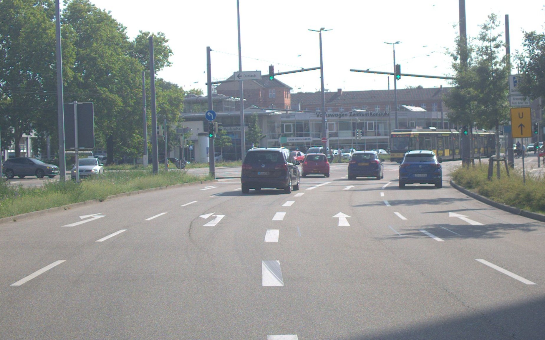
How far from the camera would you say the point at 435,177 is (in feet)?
136

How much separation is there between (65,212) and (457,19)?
25553 millimetres

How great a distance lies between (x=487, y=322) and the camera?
9.27 m

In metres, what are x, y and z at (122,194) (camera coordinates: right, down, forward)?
(-5.07, 0.81, 34.02)

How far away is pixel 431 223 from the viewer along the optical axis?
72.5ft

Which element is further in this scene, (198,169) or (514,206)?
(198,169)

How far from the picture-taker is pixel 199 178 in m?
47.6

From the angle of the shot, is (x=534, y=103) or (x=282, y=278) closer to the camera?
(x=282, y=278)

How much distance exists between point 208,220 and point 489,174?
17112mm

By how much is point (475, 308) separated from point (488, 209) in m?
17.7

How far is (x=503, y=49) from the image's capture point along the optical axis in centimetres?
3525

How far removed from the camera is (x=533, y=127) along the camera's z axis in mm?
29526

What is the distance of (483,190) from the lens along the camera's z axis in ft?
116

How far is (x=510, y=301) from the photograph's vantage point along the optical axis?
34.3 ft

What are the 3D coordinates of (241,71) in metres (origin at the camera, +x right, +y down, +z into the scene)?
(-1.69, -5.28, 54.48)

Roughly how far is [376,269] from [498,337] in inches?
197

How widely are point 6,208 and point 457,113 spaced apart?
27.5 m

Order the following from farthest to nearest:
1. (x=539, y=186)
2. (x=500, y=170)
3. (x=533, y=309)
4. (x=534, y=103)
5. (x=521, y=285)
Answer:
(x=500, y=170), (x=534, y=103), (x=539, y=186), (x=521, y=285), (x=533, y=309)

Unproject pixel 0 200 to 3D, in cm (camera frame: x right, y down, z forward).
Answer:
(-651, 72, 2412)

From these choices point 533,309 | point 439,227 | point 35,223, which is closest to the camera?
point 533,309

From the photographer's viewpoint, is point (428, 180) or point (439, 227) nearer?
point (439, 227)

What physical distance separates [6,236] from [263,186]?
19.6 metres

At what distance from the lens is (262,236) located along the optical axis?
62.2 ft
